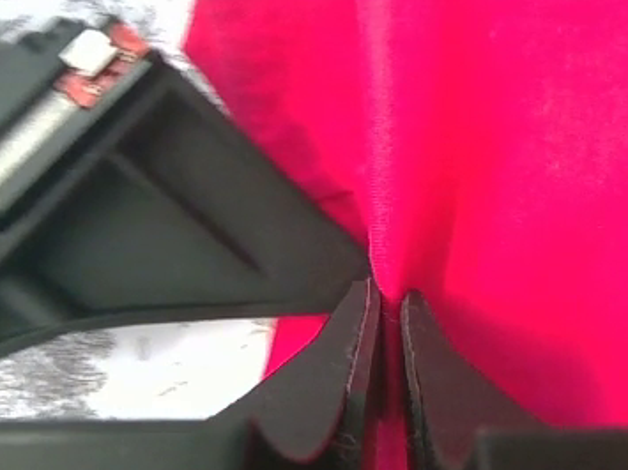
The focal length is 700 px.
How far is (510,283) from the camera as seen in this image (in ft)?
0.49

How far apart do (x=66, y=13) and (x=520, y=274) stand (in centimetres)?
18.4

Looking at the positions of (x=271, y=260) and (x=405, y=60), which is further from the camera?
(x=271, y=260)

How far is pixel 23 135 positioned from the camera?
15.3 cm

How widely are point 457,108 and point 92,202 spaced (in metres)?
0.09

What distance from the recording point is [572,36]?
152 millimetres

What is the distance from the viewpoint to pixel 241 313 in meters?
0.17

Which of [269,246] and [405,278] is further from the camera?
[269,246]

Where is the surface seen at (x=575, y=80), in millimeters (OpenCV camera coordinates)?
(60, -35, 151)

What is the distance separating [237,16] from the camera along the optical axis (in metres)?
0.18

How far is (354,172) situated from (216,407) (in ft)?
0.30

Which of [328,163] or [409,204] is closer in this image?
[409,204]

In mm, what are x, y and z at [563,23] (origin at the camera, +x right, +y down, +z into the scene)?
(57, -49, 153)

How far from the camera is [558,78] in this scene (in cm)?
15.3

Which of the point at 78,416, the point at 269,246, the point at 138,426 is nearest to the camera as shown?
the point at 138,426

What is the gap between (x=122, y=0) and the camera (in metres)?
0.24

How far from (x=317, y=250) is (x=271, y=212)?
1.5 centimetres

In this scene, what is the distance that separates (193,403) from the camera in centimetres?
22.6

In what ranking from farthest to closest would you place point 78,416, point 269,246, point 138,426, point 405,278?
1. point 78,416
2. point 269,246
3. point 405,278
4. point 138,426

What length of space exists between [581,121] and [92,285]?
0.388 feet

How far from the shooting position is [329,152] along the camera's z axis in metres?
0.18

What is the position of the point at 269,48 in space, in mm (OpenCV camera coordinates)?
(-11, -48, 179)
